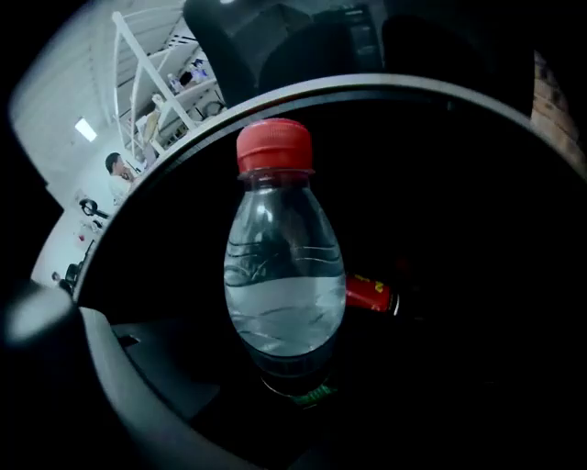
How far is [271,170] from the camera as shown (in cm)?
6.8

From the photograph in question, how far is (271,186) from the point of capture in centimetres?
7.2
